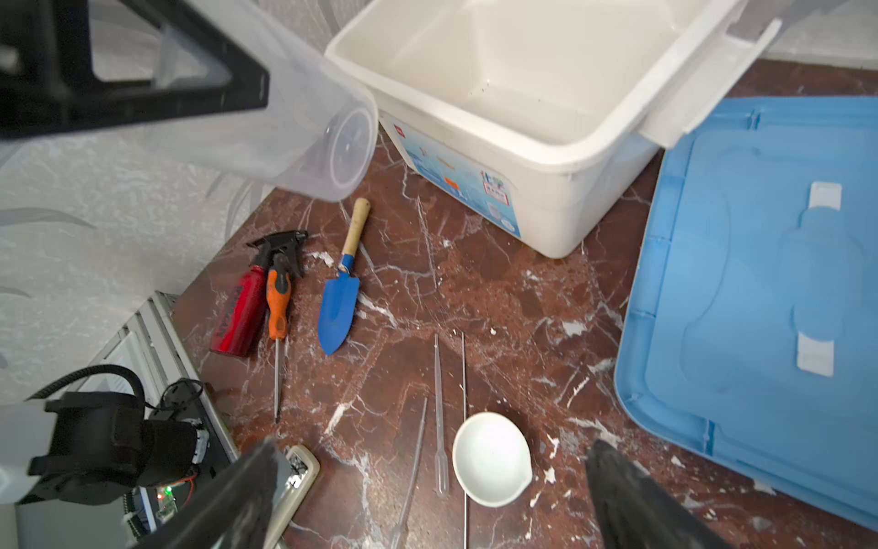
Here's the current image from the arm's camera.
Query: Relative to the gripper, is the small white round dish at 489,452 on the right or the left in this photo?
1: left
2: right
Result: 2
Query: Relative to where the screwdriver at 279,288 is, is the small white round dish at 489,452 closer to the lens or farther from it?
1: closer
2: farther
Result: 1
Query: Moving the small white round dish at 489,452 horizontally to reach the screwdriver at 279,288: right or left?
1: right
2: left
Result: 2
